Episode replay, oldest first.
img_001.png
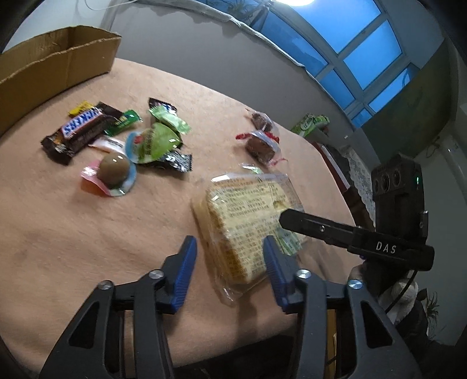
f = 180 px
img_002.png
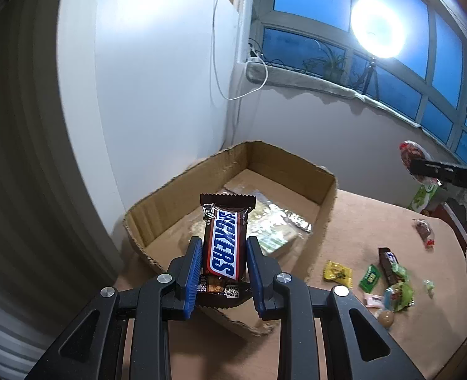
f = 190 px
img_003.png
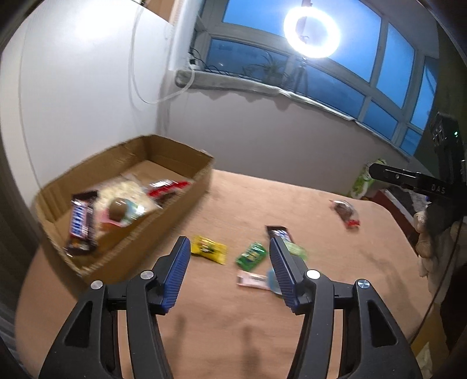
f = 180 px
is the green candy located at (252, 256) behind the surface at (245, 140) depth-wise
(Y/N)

N

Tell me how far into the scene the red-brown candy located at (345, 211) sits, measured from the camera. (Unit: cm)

33.6cm

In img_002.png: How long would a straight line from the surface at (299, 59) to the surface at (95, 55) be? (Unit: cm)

134.9cm

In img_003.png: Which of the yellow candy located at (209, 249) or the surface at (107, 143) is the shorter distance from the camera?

The yellow candy located at (209, 249)

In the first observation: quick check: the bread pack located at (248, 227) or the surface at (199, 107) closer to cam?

The bread pack located at (248, 227)

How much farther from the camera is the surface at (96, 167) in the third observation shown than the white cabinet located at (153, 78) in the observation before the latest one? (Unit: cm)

5.7cm

